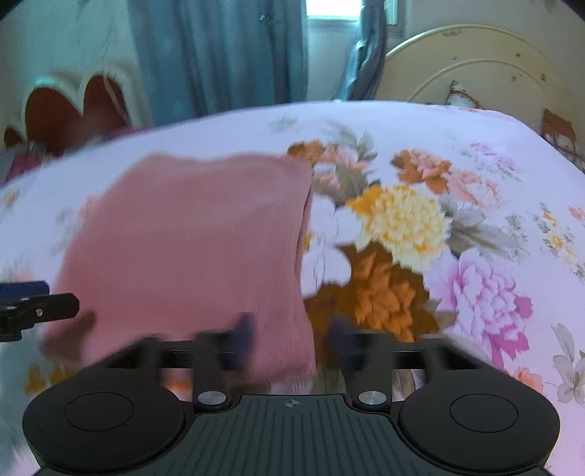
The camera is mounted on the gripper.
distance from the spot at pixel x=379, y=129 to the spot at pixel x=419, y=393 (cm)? About 45cm.
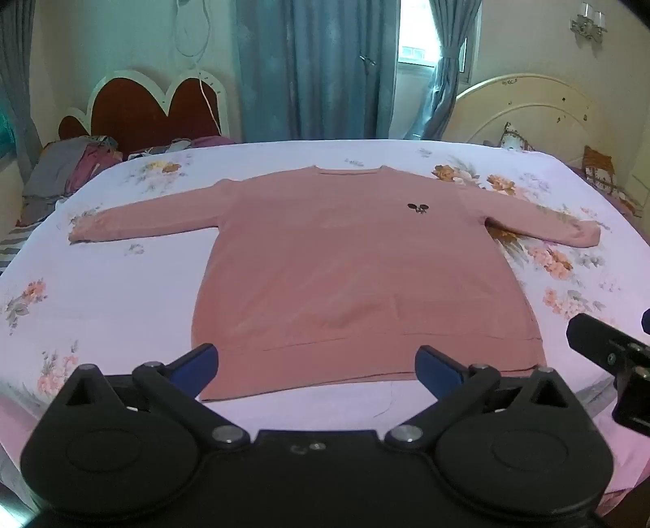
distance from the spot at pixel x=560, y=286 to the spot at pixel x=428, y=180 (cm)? About 40cm.
